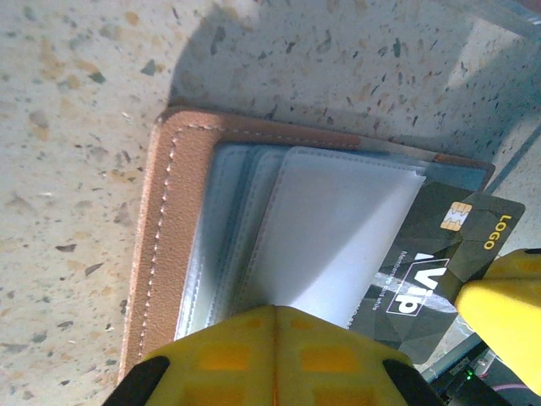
Question: Are the camera and the point at (331,106) separated by more than 6.4 cm?
A. No
B. Yes
Answer: B. Yes

Question: I want to know how far the dark card at (439,245) is from the camera.
A. 12 cm
B. 18 cm
Answer: A. 12 cm

Question: Depth of the point at (412,72) from the viewer?
A. 20 cm
B. 10 cm
Answer: B. 10 cm

Question: depth of the point at (292,364)
A. 6 cm
B. 3 cm
Answer: A. 6 cm

Question: What's the depth of the point at (489,300) in this frame?
A. 24 cm
B. 13 cm
Answer: B. 13 cm

Question: Along the viewing direction, how far away is the point at (76,287)?
A. 12 cm
B. 4 cm
C. 7 cm
D. 23 cm
Answer: C. 7 cm

Question: Camera-to-point at (423,266) range?
A. 8 cm
B. 19 cm
C. 12 cm
D. 29 cm
Answer: C. 12 cm

Question: how far apart the point at (292,364) and the dark card at (439,245)
A. 2 cm
B. 8 cm
C. 4 cm
Answer: B. 8 cm

